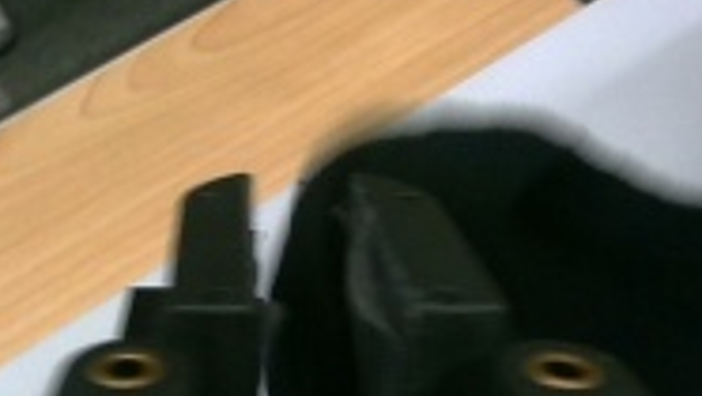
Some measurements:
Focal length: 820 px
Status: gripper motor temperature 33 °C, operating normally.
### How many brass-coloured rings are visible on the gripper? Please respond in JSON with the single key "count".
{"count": 2}

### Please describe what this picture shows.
The picture shows a dark two-fingered gripper beside a black, soft-looking item on a white surface, with a strip of light wood-grain surface behind it.

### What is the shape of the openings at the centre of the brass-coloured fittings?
Round

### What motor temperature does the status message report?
The reported motor temperature is 33 °C.

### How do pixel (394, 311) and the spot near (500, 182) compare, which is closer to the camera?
pixel (394, 311)

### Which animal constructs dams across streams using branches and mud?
The beaver constructs dams across streams using branches and mud.

